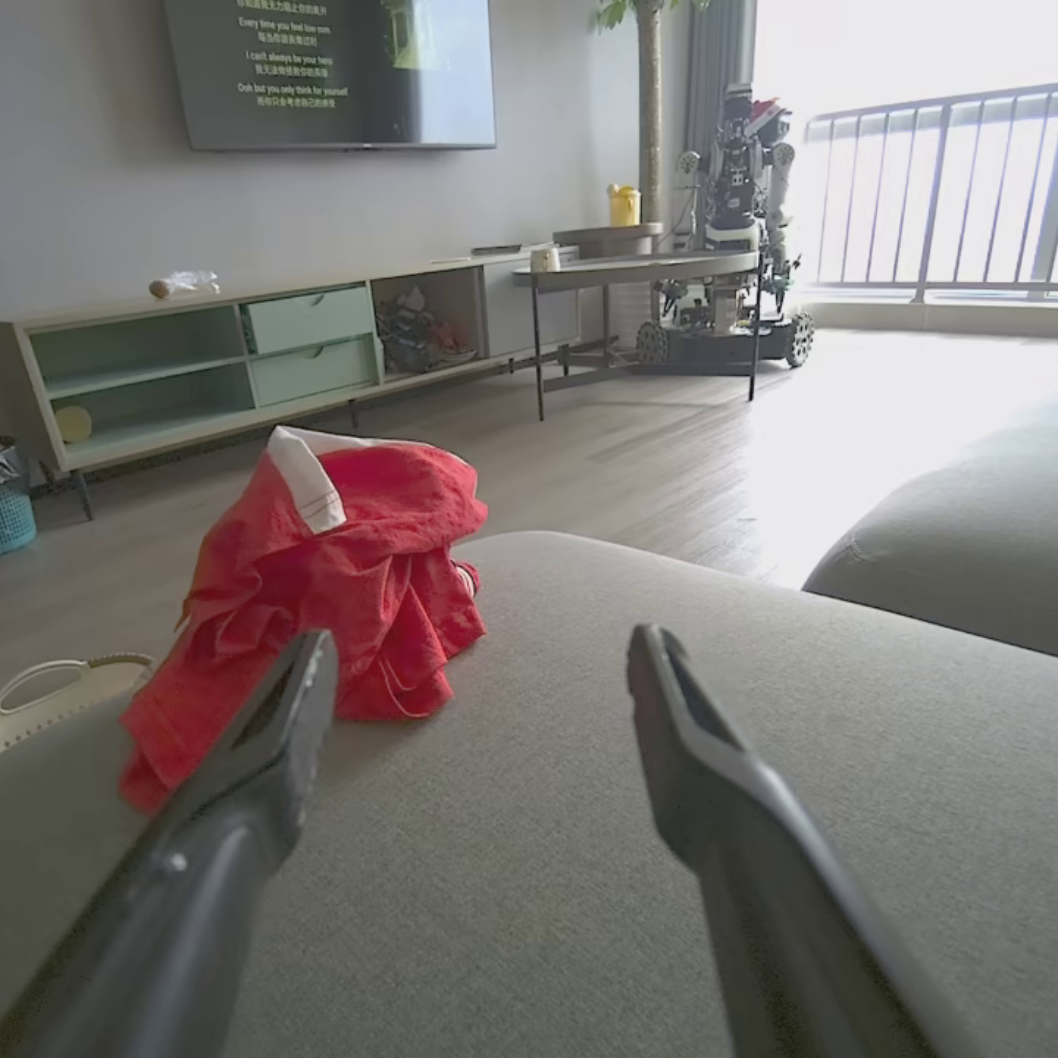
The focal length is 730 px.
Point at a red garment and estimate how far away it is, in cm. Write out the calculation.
Pixel: (359, 578)
Endpoints: (193, 584), (445, 700)
Span in pixels = sqrt((445 - 193)^2 + (700 - 584)^2) = 277 px
Actual span: about 14.8 cm
Depth = focal length * actual span / span in pixels = 730 * 14.8 / 277 = 39.0 cm
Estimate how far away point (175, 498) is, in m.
2.043
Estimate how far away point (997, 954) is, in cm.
21.7
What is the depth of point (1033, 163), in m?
2.939
